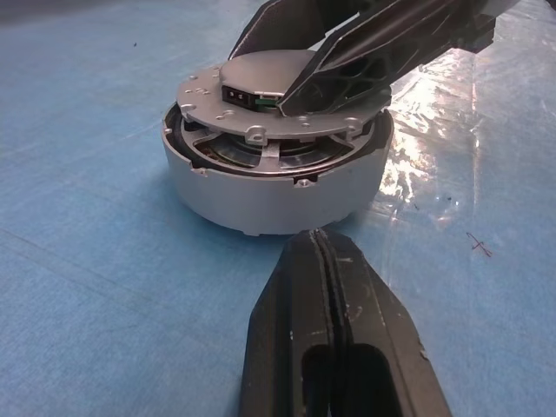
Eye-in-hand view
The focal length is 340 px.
the point at (x=116, y=152) farther than the point at (x=478, y=315) by:
6.7 centimetres
the point at (x=489, y=105) farther than the point at (x=258, y=140) by:
13.4 centimetres
the point at (x=154, y=116) farther than the point at (x=489, y=30) by:
8.7 centimetres
the point at (x=271, y=145) range from camera:
11.8 centimetres
